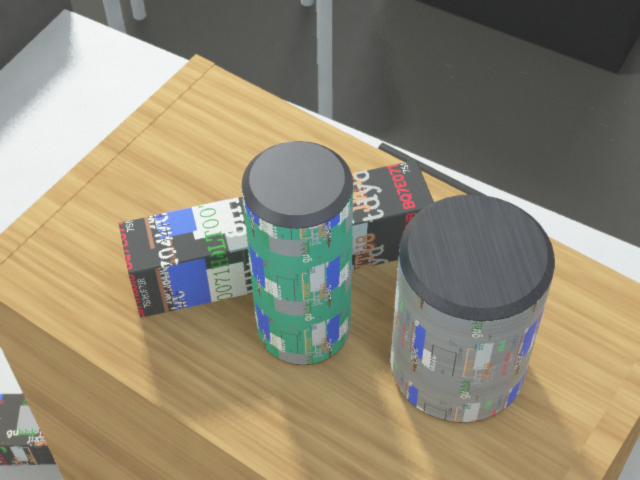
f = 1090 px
Give the depth of the can near 468,305 relative to the camera. Answer in a sentence.
=> I'd say 49.8 cm.
What's the spatial distance between the can near 468,305 and the spot at pixel 311,206? Tell me briefly.
=> Approximately 8.5 cm.
Give the depth of the spot at pixel 326,16 relative to the camera. Answer in a sentence.
=> I'd estimate 200.1 cm.
Which is further off, the spot at pixel 555,124 or the spot at pixel 158,297? Answer in a sentence.
=> The spot at pixel 555,124 sits farther back.
Estimate how far from the lens the spot at pixel 143,343 is. Tell me briefly.
=> Somewhere near 61.7 cm.
